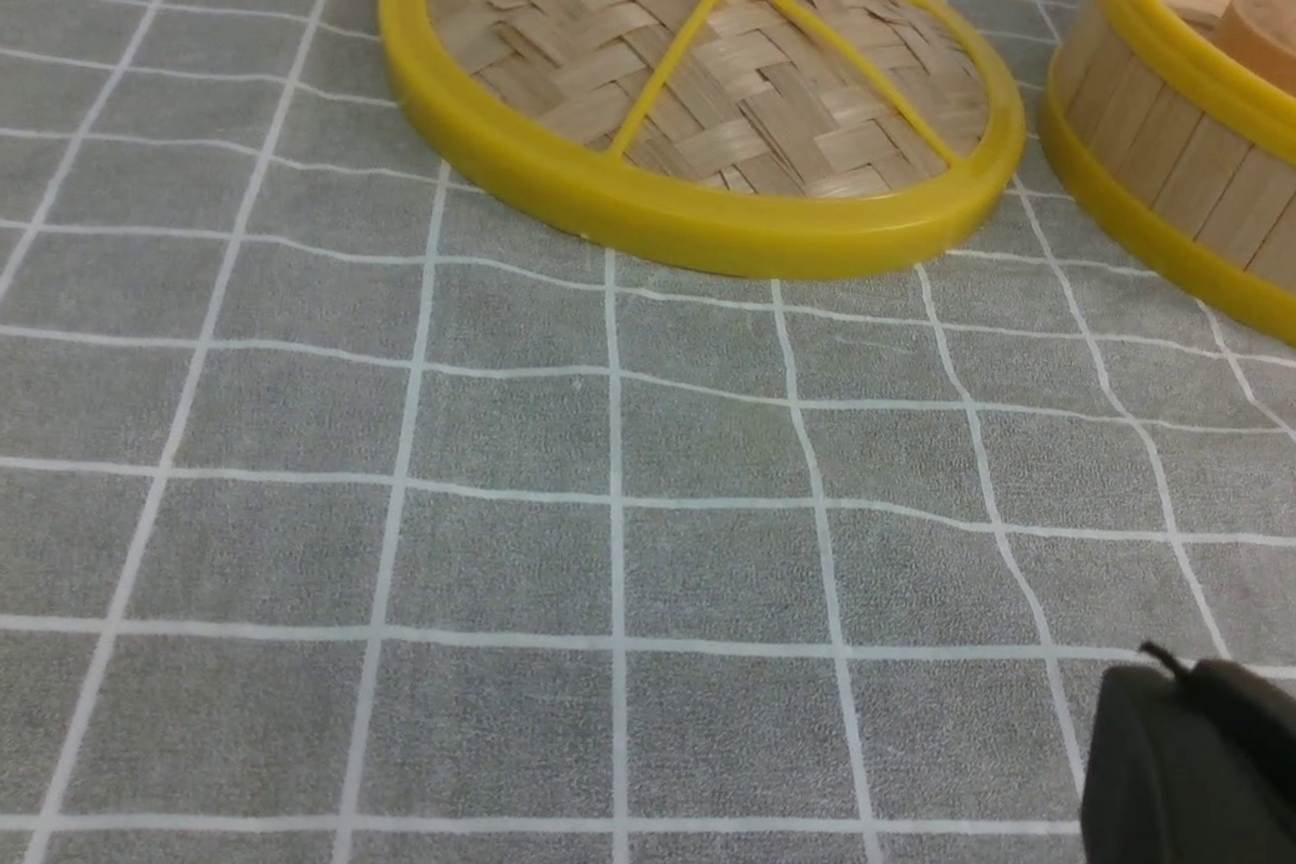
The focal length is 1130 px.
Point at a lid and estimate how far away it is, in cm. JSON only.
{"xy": [701, 211], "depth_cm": 30.8}
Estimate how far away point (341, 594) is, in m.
0.222
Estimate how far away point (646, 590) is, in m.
0.238
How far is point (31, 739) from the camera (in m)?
0.190
